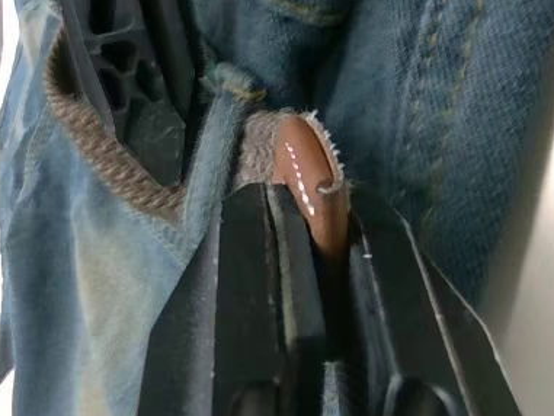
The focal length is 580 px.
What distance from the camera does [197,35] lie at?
128 mm

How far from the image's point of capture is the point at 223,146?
0.411 ft

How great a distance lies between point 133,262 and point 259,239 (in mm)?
138

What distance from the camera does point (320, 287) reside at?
76 millimetres

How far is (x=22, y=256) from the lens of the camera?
268 millimetres

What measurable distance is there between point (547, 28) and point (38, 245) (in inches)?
9.36

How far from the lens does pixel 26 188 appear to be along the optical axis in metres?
0.266

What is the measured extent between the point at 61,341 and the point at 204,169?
6.85 inches

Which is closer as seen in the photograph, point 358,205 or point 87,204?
point 358,205

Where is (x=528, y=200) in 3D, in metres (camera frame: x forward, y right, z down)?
(0.096, 0.042, -0.001)

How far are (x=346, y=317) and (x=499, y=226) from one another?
41 mm

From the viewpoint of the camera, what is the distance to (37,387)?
0.280 m

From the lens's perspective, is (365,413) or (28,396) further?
(28,396)

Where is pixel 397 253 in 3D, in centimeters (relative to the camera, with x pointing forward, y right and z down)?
(7.2, 1.5, 0.6)

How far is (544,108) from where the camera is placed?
0.305ft

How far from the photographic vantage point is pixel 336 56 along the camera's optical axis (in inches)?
4.92

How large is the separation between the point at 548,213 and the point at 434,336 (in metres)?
0.042

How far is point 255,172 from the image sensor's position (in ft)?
0.386

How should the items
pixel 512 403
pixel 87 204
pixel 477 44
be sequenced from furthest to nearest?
pixel 87 204 > pixel 477 44 > pixel 512 403

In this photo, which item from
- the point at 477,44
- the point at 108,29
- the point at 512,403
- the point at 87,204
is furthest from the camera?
the point at 87,204

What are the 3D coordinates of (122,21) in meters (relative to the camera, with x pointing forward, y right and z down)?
(0.124, -0.034, -0.041)

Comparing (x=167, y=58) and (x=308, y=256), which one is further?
(x=167, y=58)

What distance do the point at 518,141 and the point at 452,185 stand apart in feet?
0.043
